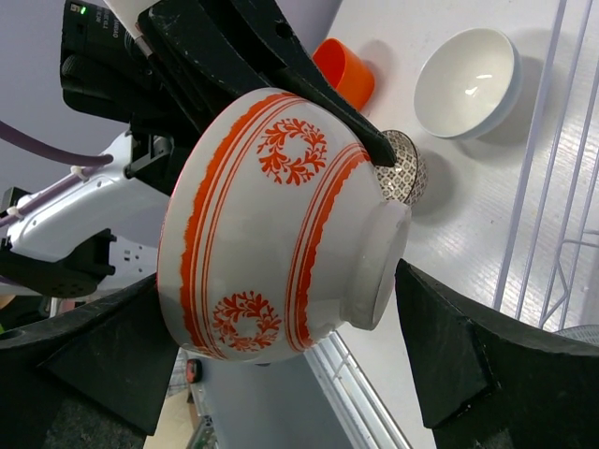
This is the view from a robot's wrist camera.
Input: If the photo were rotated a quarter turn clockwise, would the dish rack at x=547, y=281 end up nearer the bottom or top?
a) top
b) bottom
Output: b) bottom
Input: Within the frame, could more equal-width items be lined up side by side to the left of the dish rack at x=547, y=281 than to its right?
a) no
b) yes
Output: b) yes
